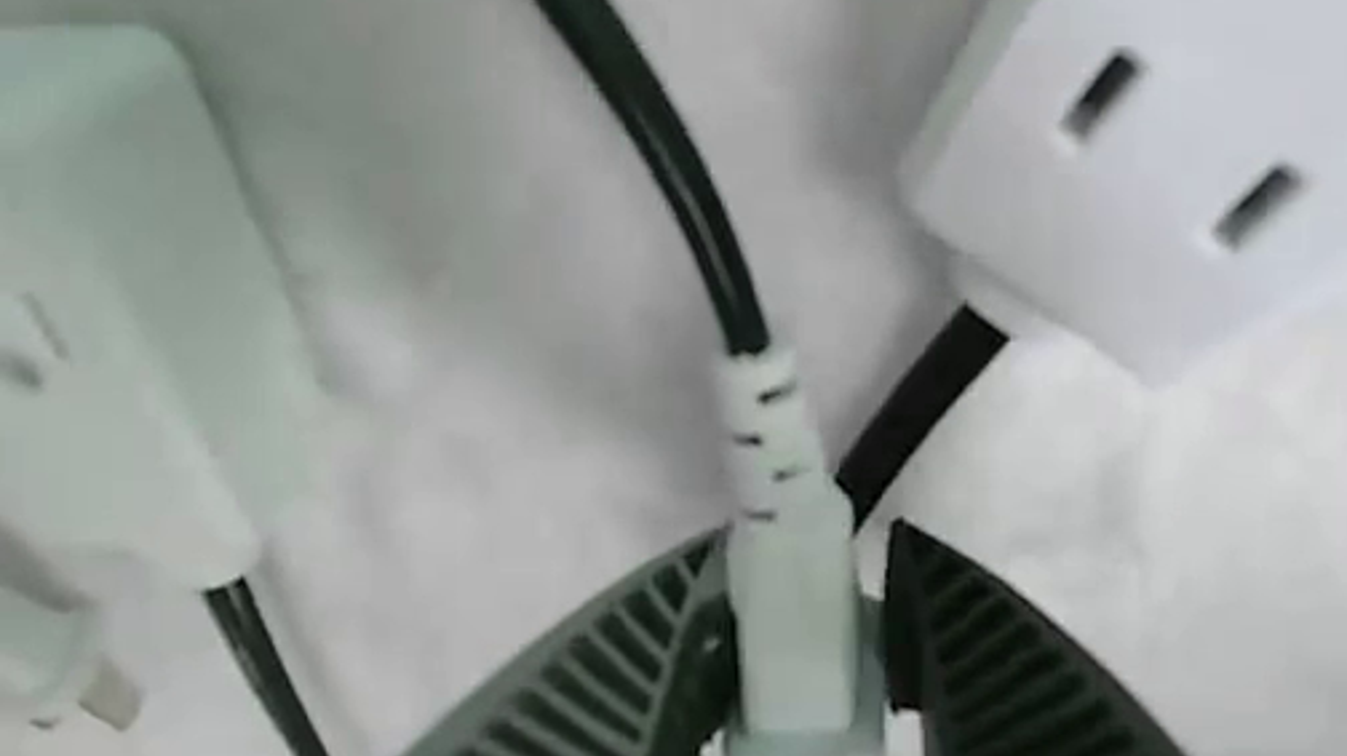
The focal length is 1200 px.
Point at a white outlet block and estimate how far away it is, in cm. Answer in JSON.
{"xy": [148, 372], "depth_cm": 11.7}
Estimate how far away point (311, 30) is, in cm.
12.1
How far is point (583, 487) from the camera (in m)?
0.150
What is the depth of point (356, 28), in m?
0.120
